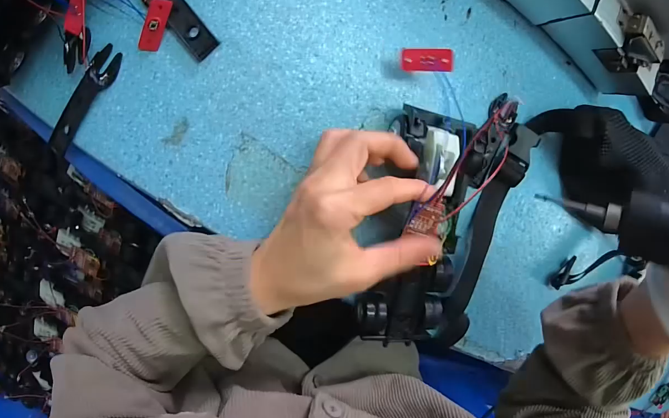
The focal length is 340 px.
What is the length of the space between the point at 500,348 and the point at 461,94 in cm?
29.0

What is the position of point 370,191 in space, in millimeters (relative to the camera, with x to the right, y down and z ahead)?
(21, -10, 197)

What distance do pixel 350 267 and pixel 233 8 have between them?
0.206m

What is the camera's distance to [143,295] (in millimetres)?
233

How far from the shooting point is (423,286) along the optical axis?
0.267 m

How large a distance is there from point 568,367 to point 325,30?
317 millimetres

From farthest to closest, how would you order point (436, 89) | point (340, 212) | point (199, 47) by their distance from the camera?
point (436, 89) > point (199, 47) > point (340, 212)

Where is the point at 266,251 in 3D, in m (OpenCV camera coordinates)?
(-0.043, 0.026, 0.213)

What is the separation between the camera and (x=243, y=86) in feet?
0.769

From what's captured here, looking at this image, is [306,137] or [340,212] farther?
[306,137]

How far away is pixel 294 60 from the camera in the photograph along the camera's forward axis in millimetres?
238

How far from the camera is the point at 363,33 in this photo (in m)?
0.242

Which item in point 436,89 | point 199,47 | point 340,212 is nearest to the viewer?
point 340,212

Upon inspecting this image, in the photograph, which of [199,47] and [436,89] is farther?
[436,89]

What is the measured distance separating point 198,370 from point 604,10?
49.5cm

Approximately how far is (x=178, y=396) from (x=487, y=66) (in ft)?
1.371

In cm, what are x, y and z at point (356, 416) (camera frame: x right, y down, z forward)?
(1.1, 16.1, 23.2)

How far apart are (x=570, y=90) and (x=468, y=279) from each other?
0.772 ft

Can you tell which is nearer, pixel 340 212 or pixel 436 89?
pixel 340 212

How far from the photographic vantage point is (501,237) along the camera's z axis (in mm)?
310

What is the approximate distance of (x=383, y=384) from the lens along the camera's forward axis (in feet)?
1.013

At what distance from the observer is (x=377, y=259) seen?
0.671ft

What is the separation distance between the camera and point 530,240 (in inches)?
12.54
